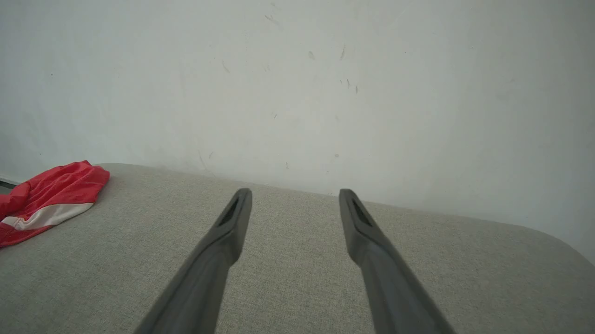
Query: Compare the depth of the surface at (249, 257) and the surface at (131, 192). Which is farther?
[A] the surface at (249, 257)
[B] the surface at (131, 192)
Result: B
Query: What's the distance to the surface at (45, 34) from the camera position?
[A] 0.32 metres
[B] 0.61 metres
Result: B
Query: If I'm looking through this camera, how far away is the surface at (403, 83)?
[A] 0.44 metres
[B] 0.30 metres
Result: A
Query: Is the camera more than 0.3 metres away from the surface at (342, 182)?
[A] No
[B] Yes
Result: B
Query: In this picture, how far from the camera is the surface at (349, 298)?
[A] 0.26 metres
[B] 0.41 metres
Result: A
